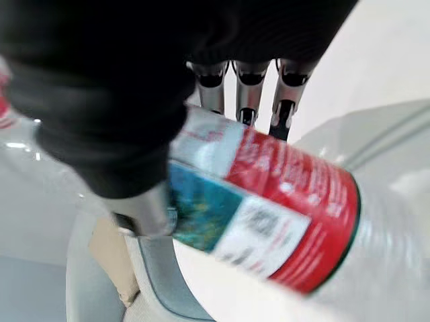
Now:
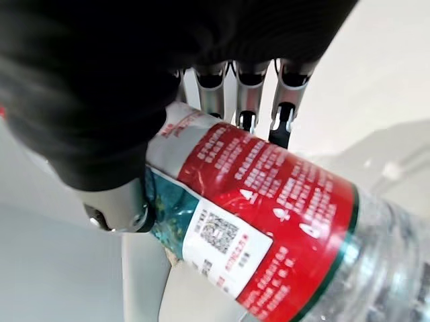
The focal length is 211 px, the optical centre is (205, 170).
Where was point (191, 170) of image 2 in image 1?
moved
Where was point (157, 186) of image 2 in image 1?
moved
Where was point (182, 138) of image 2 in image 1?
moved
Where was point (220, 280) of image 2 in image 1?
moved
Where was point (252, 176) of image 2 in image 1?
moved
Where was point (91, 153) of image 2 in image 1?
on the gripper
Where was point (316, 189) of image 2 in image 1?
moved
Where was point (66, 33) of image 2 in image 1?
on the gripper
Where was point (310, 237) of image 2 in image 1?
moved
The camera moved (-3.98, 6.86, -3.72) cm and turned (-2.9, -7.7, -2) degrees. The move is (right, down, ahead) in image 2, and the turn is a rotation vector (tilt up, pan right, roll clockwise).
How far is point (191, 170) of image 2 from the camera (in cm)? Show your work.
Same point in image 1: it moved, so can't triangulate
Depth by eye ≈ 8.4 cm
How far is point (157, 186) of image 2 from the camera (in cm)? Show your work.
Same point in image 1: it moved, so can't triangulate
Depth by eye ≈ 8.8 cm
